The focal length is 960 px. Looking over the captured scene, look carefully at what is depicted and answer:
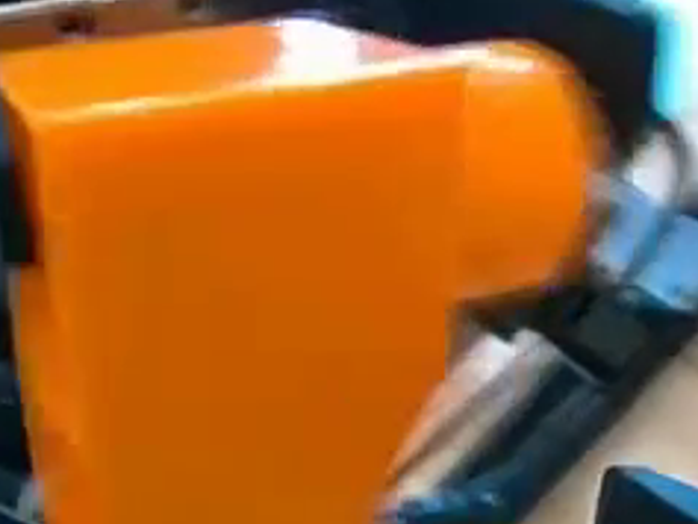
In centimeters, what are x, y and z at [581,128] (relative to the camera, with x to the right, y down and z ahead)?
(2.0, -1.2, 9.2)

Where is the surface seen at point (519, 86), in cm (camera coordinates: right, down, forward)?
(1.5, -1.5, 9.0)

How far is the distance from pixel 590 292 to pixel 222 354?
554mm

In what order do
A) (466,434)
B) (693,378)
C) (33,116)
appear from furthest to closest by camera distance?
(466,434) → (693,378) → (33,116)

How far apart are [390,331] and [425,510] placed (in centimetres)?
56.1

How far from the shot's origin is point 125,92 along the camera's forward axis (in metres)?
0.077

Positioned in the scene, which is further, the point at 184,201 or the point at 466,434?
the point at 466,434

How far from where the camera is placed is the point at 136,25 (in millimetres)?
148

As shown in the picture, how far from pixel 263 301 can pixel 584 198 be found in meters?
0.031

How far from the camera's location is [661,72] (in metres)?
0.100

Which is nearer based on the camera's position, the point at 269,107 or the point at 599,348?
the point at 269,107

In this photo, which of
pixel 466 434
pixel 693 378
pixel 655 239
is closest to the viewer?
pixel 693 378

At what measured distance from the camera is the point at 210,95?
3.00 inches

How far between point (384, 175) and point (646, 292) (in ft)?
1.840

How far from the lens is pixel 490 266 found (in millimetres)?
89

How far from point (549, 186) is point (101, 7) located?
85 millimetres

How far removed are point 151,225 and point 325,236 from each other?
0.58 inches

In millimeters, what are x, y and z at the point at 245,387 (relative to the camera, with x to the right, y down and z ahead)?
(-9, 11, 81)

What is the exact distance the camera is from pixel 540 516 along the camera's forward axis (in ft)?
2.036

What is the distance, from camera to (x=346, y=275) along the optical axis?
0.269ft

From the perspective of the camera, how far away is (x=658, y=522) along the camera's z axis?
9.8 centimetres

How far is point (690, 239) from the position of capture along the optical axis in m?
0.626

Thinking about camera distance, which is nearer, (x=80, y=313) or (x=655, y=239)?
(x=80, y=313)
